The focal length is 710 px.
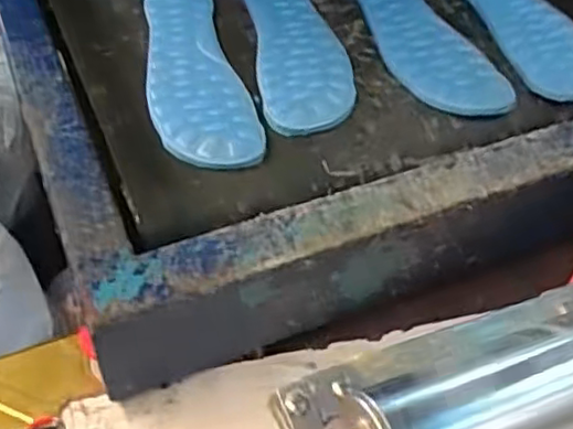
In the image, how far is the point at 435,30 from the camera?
648mm

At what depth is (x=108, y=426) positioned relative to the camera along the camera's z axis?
0.510m

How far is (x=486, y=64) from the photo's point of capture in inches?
24.32

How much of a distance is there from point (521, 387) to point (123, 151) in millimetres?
371

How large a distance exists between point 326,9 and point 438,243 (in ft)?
0.915

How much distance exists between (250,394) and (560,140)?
309mm

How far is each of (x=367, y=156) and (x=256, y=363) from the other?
18.1 centimetres

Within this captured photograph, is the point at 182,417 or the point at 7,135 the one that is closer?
the point at 182,417

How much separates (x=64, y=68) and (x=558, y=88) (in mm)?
422

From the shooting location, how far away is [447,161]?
0.544 meters

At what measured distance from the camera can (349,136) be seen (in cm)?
56.4

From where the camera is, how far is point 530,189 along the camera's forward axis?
54.1 centimetres

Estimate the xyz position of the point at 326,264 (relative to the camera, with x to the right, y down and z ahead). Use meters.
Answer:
(0.027, 0.034, 0.493)

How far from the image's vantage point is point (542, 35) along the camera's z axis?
2.105 ft

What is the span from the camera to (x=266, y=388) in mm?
524

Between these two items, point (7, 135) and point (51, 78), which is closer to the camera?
point (51, 78)

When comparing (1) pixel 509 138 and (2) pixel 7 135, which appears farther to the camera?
(2) pixel 7 135

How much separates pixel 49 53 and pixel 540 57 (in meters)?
0.426

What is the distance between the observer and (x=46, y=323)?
0.929 m

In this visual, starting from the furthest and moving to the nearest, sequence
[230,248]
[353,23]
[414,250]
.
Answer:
[353,23]
[414,250]
[230,248]

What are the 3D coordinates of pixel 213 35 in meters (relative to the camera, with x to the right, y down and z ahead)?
(-0.068, -0.167, 0.650)

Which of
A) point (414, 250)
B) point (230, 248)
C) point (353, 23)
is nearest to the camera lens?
point (230, 248)

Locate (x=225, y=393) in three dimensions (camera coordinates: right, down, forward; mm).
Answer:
(-45, 130, 525)
